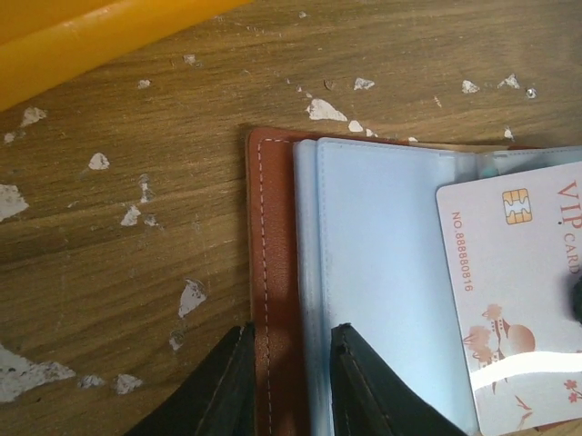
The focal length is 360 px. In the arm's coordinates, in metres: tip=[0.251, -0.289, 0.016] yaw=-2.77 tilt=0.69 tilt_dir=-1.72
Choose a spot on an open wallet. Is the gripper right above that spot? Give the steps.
Open wallet: at (273, 272)
Spot straight below the gripper: (292, 349)
Gap right in the image ≈ -0.004 m
Gap up in the image ≈ 0.021 m
Image right, in the arm's axes = (cos(yaw), sin(yaw)) = (cos(-2.77), sin(-2.77)) = (-0.932, -0.363)
Image up, in the arm's axes = (-sin(yaw), cos(yaw)) = (0.363, -0.932)
Move = gap right · image right + gap up · image up = -0.004 · (-0.932, -0.363) + 0.021 · (0.363, -0.932) = (0.011, -0.018) m
Goal = tip + move = (0.251, -0.289) + (0.011, -0.018) = (0.262, -0.307) m
Distance to move = √(0.011² + (-0.018)²) = 0.021 m
Lined up (within 0.02 m)? 0.021 ≥ 0.02, so no
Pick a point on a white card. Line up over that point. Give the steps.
White card: at (519, 300)
Spot straight below the gripper: (292, 349)
Gap right in the image ≈ 0.078 m
Gap up in the image ≈ 0.010 m
Image right, in the arm's axes = (cos(yaw), sin(yaw)) = (cos(-2.77), sin(-2.77)) = (-0.932, -0.363)
Image up, in the arm's axes = (-sin(yaw), cos(yaw)) = (0.363, -0.932)
Move = gap right · image right + gap up · image up = 0.078 · (-0.932, -0.363) + 0.010 · (0.363, -0.932) = (-0.069, -0.038) m
Goal = tip + move = (0.251, -0.289) + (-0.069, -0.038) = (0.182, -0.327) m
Distance to move = √((-0.069)² + (-0.038)²) = 0.079 m
Lined up already (within 0.02 m)? 0.079 ≥ 0.02, so no
